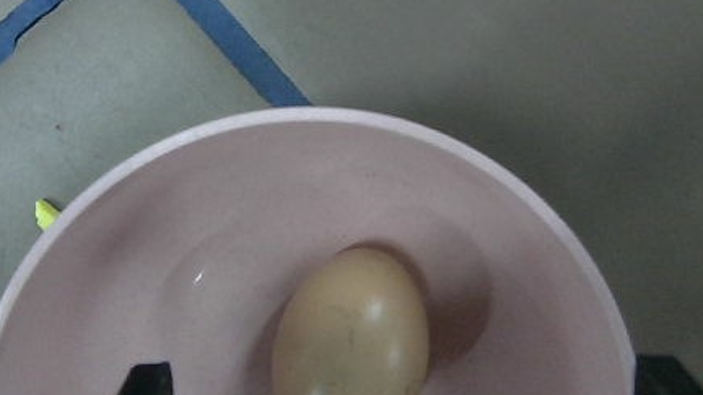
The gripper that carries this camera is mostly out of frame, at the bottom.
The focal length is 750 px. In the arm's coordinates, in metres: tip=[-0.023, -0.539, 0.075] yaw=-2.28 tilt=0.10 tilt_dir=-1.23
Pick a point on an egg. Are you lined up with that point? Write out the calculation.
Egg: at (352, 343)
Going straight down, the gripper lands at: (380, 324)
Gap right in the image ~ -0.007 m
Gap up in the image ~ -0.004 m
Image right, in the arm's axes = (cos(yaw), sin(yaw)) = (cos(-2.28), sin(-2.28)) = (-0.651, -0.759)
Image up, in the arm's axes = (-sin(yaw), cos(yaw)) = (0.759, -0.651)
Move = gap right * image right + gap up * image up = -0.007 * (-0.651, -0.759) + (-0.004) * (0.759, -0.651) = (0.002, 0.008) m
New position = tip + move = (-0.023, -0.539) + (0.002, 0.008) = (-0.021, -0.531) m
Length of the move = sqrt(0.002**2 + 0.008**2) = 0.008 m
Lined up (within 0.02 m)? 0.008 < 0.02, so yes
